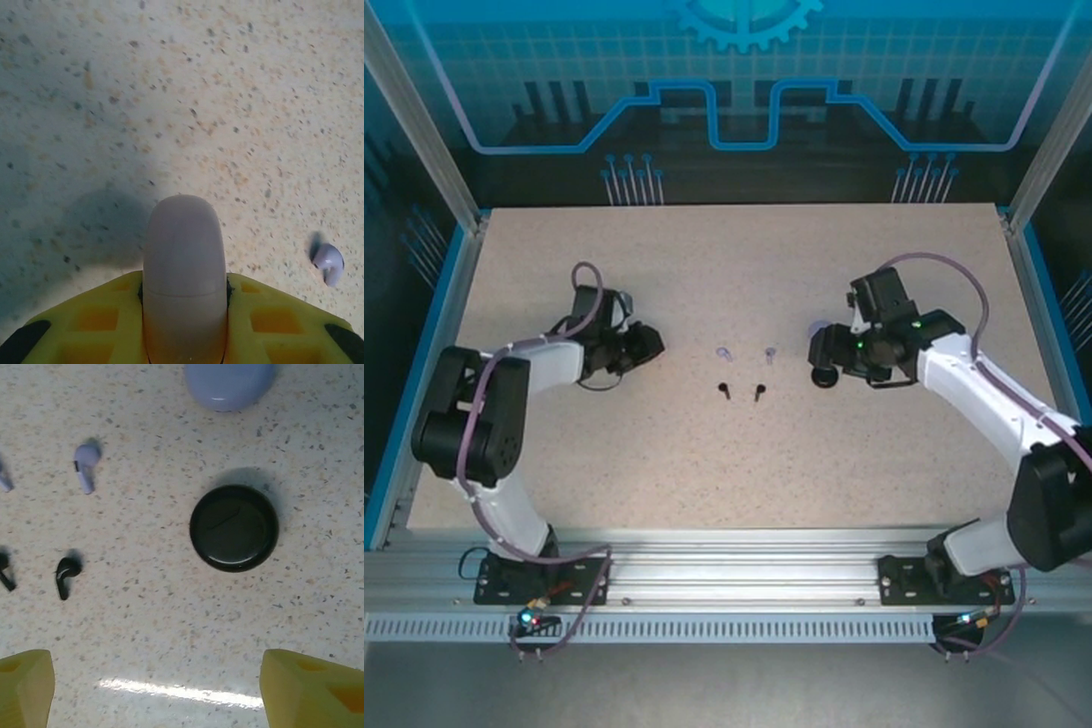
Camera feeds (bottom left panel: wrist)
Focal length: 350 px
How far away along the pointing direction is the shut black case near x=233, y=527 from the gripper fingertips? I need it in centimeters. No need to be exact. 10 centimeters
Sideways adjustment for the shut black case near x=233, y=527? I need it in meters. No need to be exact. 0.04 meters right
